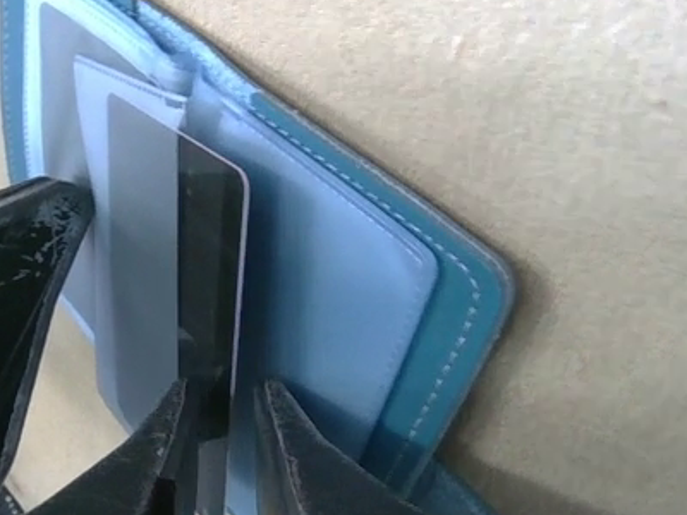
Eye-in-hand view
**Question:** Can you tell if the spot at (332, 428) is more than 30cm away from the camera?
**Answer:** no

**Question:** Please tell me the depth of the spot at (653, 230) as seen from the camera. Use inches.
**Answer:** 3.7in

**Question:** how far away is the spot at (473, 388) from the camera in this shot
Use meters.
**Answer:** 0.120m

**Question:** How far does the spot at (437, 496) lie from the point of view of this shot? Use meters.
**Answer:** 0.127m

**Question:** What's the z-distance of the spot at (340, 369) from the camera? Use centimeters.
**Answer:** 13.2cm

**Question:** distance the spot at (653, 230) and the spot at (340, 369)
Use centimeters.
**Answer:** 5.7cm

